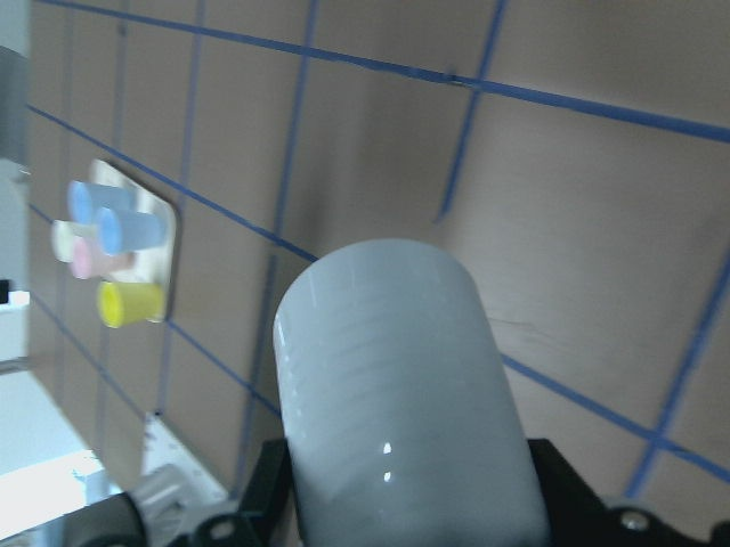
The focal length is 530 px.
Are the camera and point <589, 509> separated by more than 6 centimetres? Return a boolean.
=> True
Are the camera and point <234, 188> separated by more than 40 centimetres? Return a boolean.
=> True
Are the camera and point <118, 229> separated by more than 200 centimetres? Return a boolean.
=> False
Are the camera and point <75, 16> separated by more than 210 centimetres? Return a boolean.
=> False
